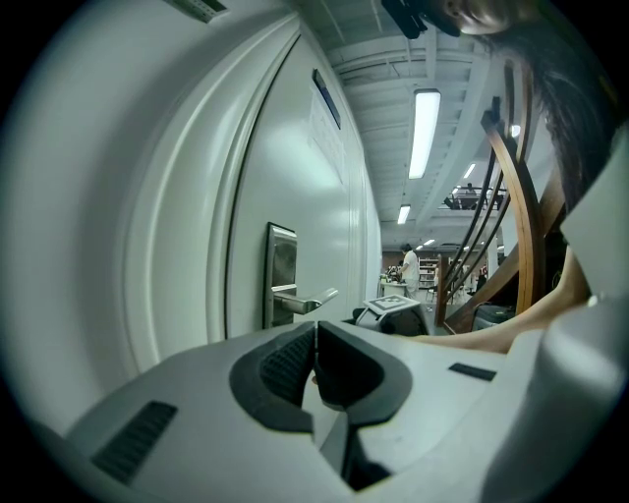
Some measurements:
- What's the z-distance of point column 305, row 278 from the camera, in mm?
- Around 329 millimeters.
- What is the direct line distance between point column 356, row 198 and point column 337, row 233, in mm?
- Around 408 millimeters.
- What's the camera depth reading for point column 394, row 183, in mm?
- Around 2264 millimeters.
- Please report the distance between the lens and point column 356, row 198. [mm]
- Around 823 millimeters.
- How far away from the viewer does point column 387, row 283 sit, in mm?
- Around 2738 millimeters.
